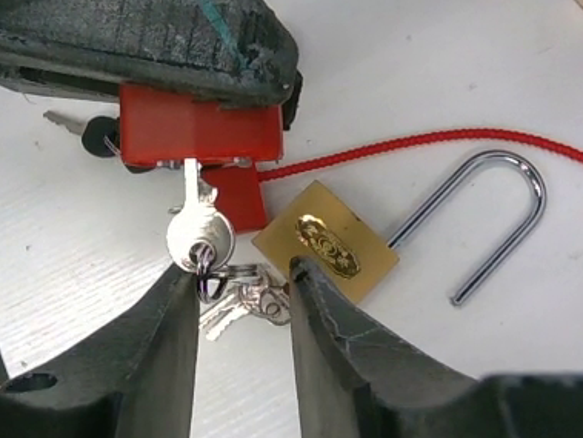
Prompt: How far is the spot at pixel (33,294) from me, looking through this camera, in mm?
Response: 305 mm.

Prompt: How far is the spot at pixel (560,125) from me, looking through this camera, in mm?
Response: 313 mm.

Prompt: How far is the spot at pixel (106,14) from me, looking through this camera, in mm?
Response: 108 mm.

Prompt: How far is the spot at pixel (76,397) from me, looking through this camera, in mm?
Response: 66 mm.

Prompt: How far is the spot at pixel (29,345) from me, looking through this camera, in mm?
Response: 300 mm.

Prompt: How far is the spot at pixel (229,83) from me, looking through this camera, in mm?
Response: 109 mm.

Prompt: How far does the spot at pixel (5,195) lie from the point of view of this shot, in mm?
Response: 319 mm.

